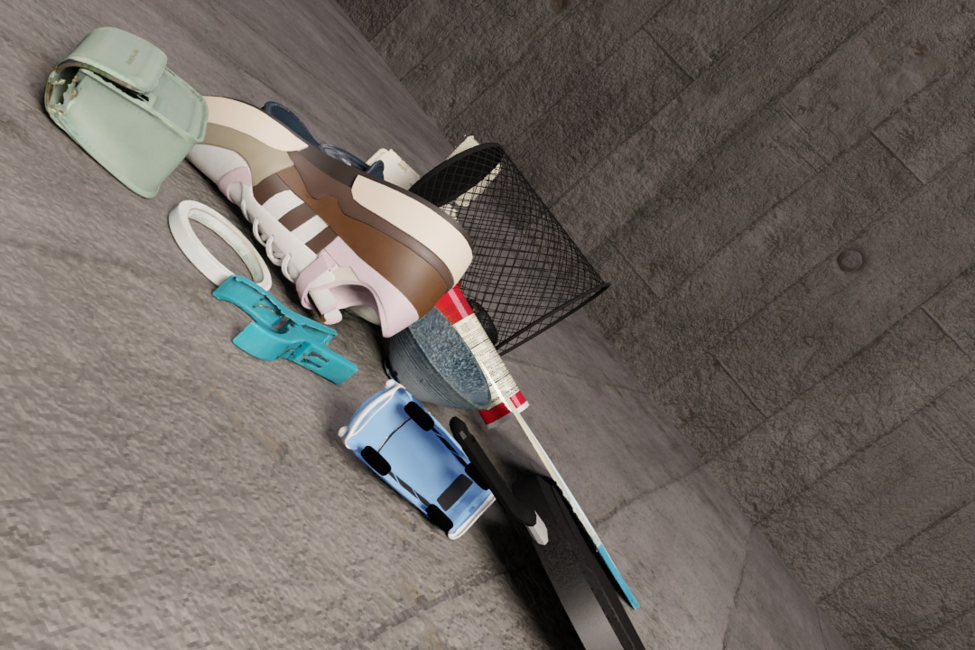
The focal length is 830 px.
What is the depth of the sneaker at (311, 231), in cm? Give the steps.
Edge pixels: (190, 150), (448, 291)
Actual span parallel to the image plane ≈ 25.0 cm
Span in pixels = √((448 - 190)² + (291 - 150)²) = 294 px
Depth = focal length × actual span / span in pixels = 830 × 25.0 / 294 = 70.6 cm
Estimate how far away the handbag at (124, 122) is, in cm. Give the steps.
Edge pixels: (66, 56), (184, 158)
Actual span parallel to the image plane ≈ 11.8 cm
Span in pixels = √((184 - 66)² + (158 - 56)²) = 156 px
Depth = focal length × actual span / span in pixels = 830 × 11.8 / 156 = 62.8 cm
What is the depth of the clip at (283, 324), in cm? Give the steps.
Edge pixels: (212, 291), (352, 375)
Actual span parallel to the image plane ≈ 12.4 cm
Span in pixels = √((352 - 212)² + (375 - 291)²) = 163 px
Depth = focal length × actual span / span in pixels = 830 × 12.4 / 163 = 63.1 cm
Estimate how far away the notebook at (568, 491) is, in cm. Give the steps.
Edge pixels: (507, 398), (638, 606)
Actual span parallel to the image plane ≈ 25.4 cm
Span in pixels = √((638 - 507)² + (606 - 398)²) = 246 px
Depth = focal length × actual span / span in pixels = 830 × 25.4 / 246 = 85.7 cm
